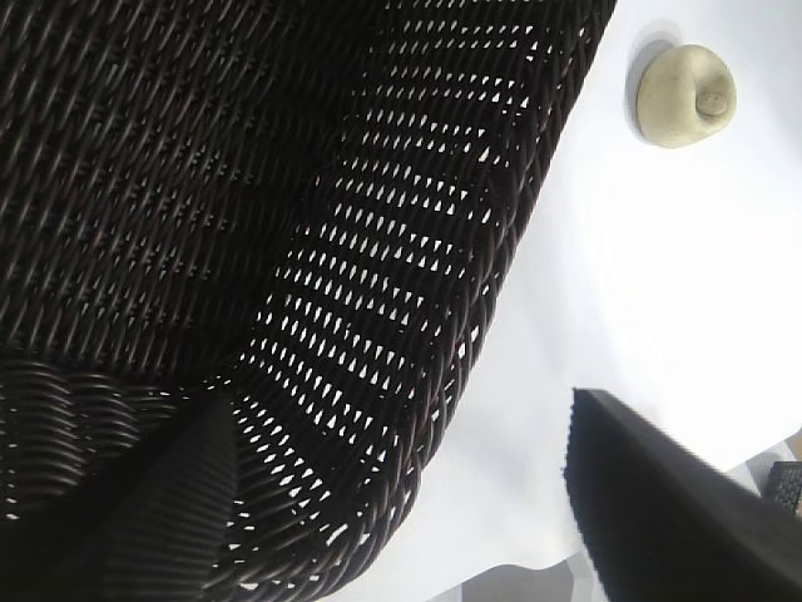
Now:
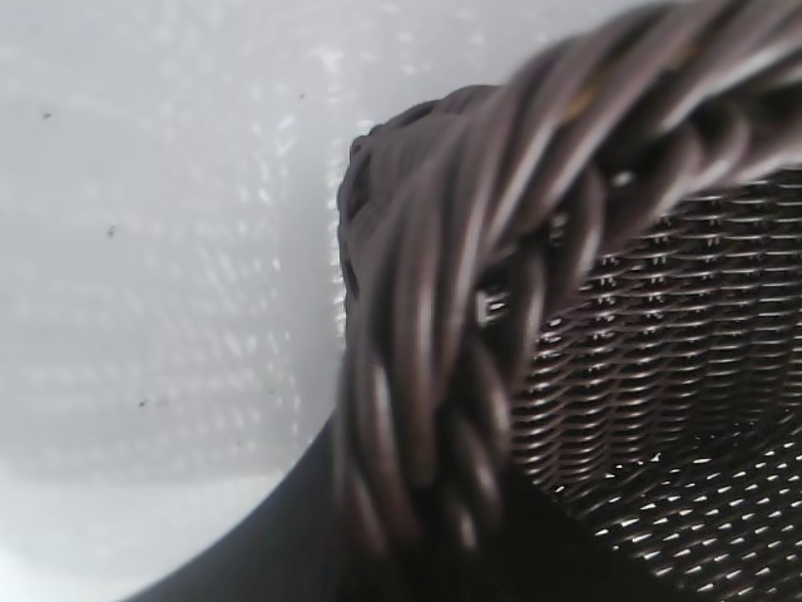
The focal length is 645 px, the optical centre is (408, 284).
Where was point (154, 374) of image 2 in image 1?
out of view
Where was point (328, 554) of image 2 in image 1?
on the gripper
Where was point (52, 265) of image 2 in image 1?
out of view
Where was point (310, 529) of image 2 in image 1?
on the gripper
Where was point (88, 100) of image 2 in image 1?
out of view
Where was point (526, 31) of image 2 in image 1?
out of view
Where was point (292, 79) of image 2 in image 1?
out of view
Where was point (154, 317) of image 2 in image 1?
out of view
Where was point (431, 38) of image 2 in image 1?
out of view
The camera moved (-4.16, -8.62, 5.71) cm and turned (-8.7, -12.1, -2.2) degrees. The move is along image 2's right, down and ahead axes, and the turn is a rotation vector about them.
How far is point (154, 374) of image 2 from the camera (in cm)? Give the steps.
Same point in image 1: out of view, so can't triangulate
Estimated depth ≈ 16.8 cm
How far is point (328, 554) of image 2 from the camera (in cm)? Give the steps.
Same point in image 1: it moves with the camera, so can't triangulate
Estimated depth ≈ 6.6 cm
